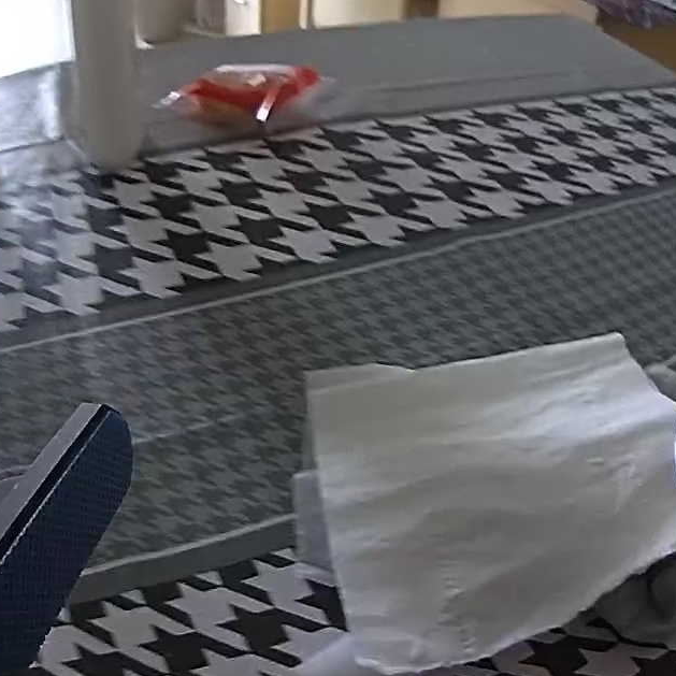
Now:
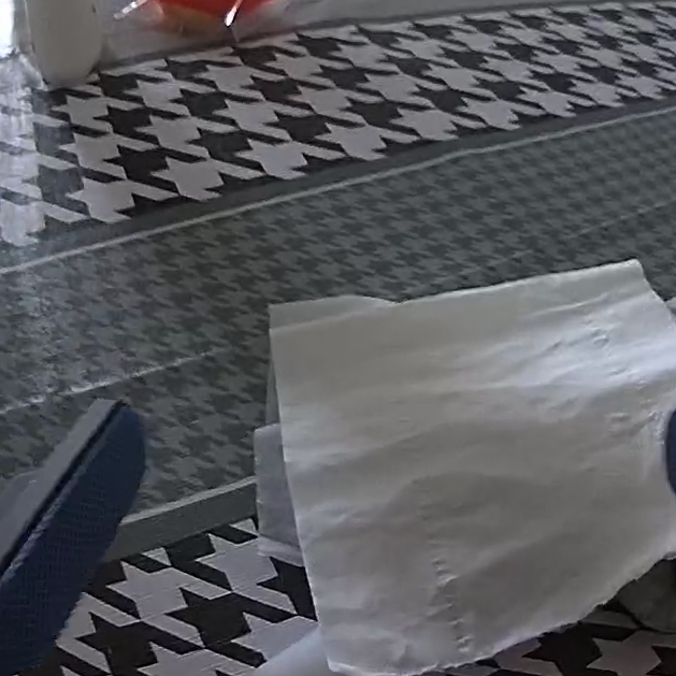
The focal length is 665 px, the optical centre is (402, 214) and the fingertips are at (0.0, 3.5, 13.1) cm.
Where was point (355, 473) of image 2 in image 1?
[381, 508]
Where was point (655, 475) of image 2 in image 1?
[627, 507]
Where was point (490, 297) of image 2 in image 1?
[493, 365]
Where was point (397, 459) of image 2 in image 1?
[414, 496]
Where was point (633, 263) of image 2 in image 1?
[616, 336]
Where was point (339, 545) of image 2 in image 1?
[366, 564]
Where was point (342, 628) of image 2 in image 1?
[368, 631]
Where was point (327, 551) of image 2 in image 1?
[356, 570]
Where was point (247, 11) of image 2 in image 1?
[278, 107]
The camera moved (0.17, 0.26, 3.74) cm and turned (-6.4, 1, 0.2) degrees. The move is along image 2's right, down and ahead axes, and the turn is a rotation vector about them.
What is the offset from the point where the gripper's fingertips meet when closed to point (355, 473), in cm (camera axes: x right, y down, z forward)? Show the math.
Same point in image 1: (381, 508)
Lens distortion: too large to triangulate
Estimated depth: about 14.7 cm
Right of the camera: about -1.1 cm
Down from the camera: about 6.1 cm
Offset = (right, down, depth) - fingertips = (-1.1, 6.1, 14.7) - (0.0, 3.5, 13.1) = (-1.1, 2.6, 1.6) cm
Between the fingers? no
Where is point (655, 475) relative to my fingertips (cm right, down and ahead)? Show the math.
Same point in image 1: (627, 507)
Lens distortion: too large to triangulate
Estimated depth: about 13.8 cm
Right of the camera: about 5.9 cm
Down from the camera: about 6.1 cm
Offset = (right, down, depth) - fingertips = (5.9, 6.1, 13.8) - (0.0, 3.5, 13.1) = (5.9, 2.6, 0.7) cm
Between the fingers? no
